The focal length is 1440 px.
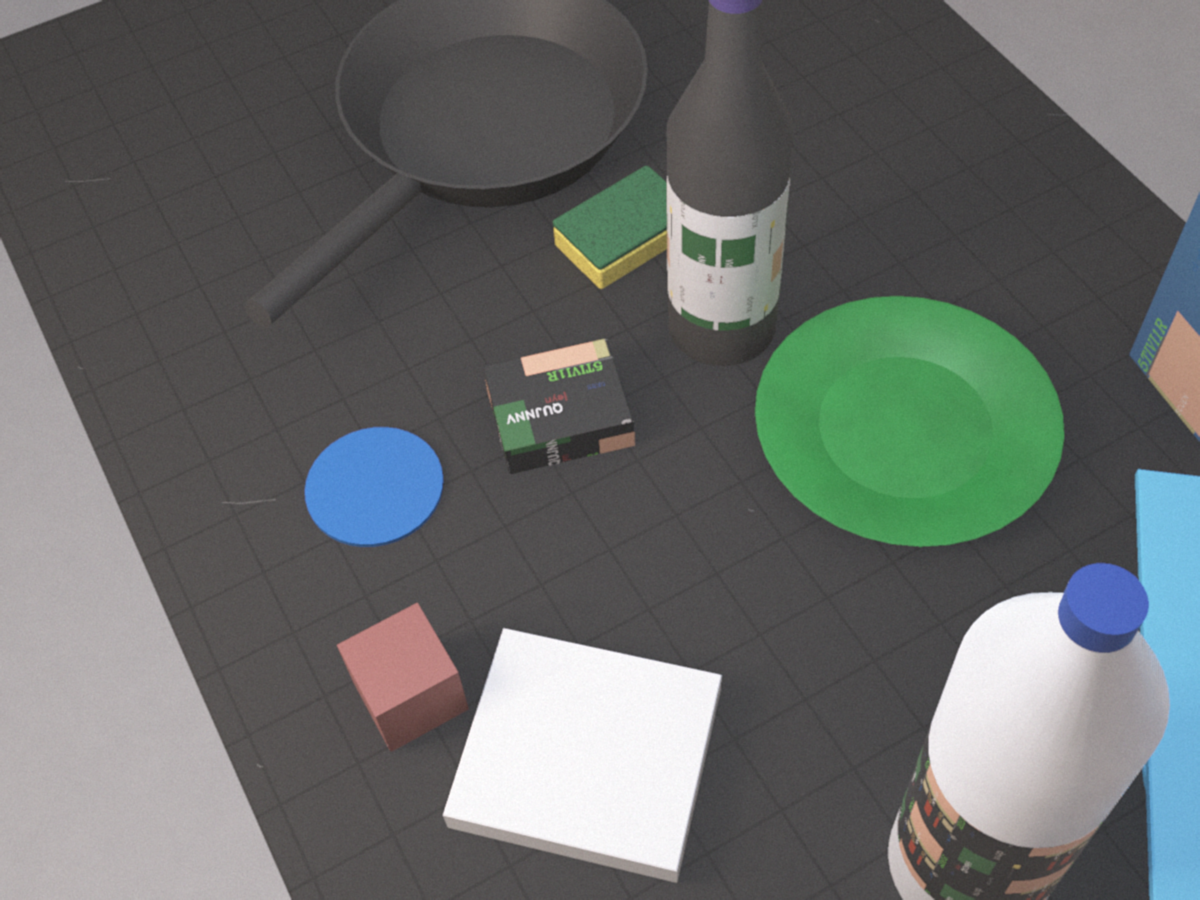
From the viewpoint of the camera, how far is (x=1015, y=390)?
959 mm

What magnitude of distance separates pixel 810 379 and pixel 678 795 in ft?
1.02

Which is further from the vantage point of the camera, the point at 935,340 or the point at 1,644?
the point at 1,644

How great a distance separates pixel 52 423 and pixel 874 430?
136.1 centimetres

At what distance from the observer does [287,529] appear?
93.8 cm

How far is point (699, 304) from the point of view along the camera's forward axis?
3.105ft

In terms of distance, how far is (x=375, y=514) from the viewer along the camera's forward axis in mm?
937

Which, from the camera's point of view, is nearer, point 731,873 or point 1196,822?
point 1196,822

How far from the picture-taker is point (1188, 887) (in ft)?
2.22

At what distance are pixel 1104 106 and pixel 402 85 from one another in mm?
1410

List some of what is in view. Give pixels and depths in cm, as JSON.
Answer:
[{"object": "box", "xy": [586, 754], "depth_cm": 82.0}, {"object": "cube", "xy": [404, 676], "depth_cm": 81.9}]

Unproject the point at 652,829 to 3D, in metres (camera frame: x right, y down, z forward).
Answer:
(0.029, 0.210, 0.795)

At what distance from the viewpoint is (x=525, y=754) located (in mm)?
822

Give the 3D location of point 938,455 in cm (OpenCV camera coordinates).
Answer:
(22.2, 0.4, 94.2)

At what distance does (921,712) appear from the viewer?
84.9cm

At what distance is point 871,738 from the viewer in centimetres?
84.1

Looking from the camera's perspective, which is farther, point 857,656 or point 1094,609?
point 857,656

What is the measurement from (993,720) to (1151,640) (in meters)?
0.20
